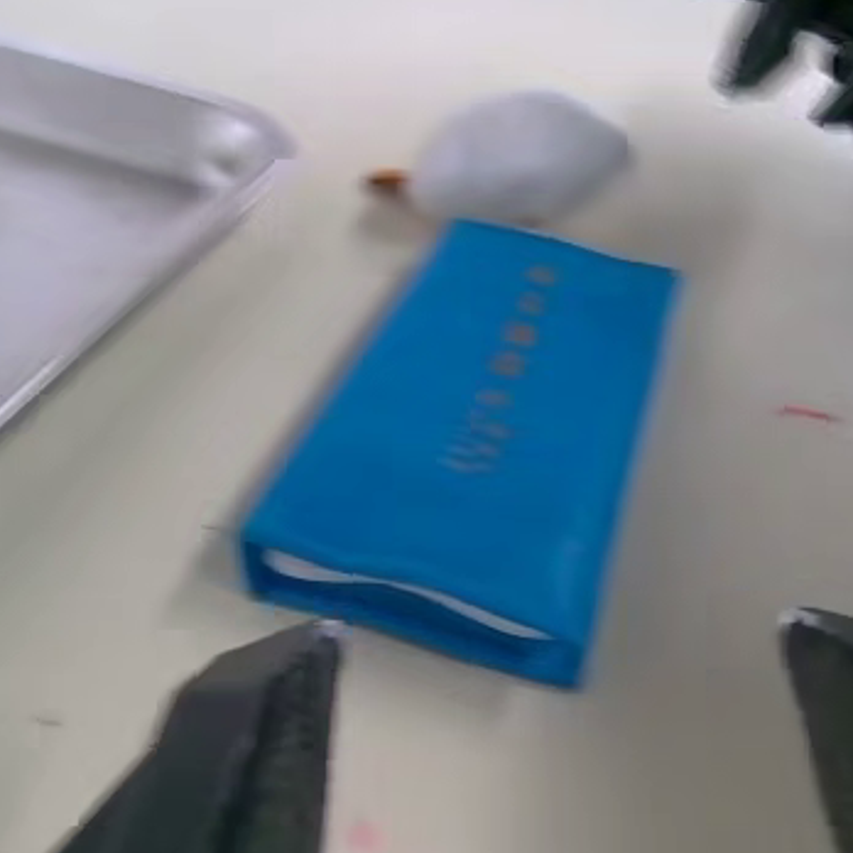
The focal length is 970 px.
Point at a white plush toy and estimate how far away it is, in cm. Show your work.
Position in the image: (523, 158)
Opposite edges: (417, 158), (628, 158)
Span in pixels = 628 - 417 = 211 px
Physical span ≈ 8.2 cm
Distance = focal length · physical span / span in pixels = 970 · 8.2 / 211 = 37.7 cm
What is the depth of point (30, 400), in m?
0.270
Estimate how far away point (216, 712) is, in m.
0.075
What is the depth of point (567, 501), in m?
0.241
